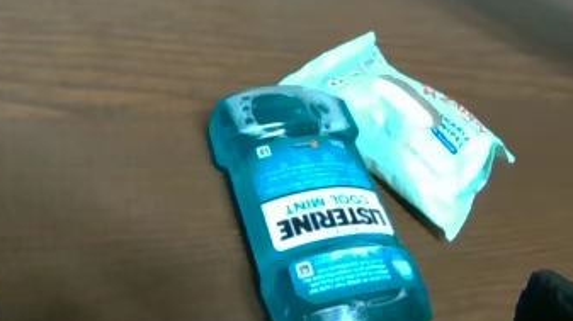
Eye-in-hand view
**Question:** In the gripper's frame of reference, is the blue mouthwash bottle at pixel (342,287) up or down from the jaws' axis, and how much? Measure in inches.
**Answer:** It's 3.2 in down.

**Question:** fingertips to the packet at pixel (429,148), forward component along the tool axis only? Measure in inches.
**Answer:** Approx. 7.0 in.

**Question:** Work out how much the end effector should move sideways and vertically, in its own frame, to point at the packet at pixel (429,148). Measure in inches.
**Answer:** It's 3.7 in right and 2.9 in down.

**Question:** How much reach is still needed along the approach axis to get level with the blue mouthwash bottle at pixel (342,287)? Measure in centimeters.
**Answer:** About 8.9 cm, forward only.

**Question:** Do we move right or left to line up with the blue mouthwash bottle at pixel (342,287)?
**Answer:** Hmm, right.

